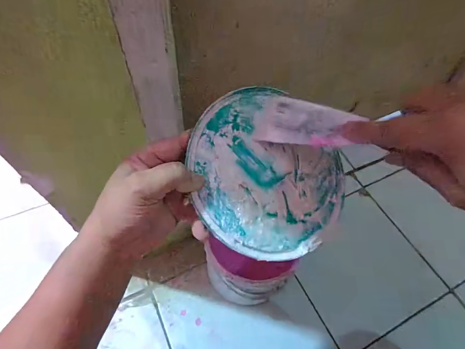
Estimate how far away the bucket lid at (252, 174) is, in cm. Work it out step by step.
Edge pixels: (264, 86), (264, 261)
Real span ≈ 15.9 cm
Span in the image = 261 - 86 = 175 px
Focal length ≈ 300 px
Distance from the camera = focal length × real span / span in the image = 300 × 15.9 / 175 = 27.3 cm
